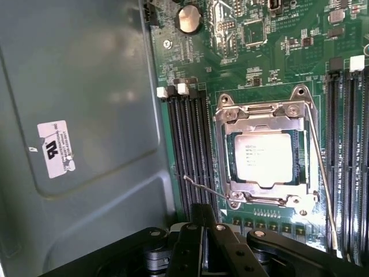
| the cpu at (264, 158) camera depth | 6.9 inches |
| the socket at (264, 196) z distance from camera | 7.3 inches |
| closer: the spot at (50, 172) or the spot at (273, 258) | the spot at (273, 258) |
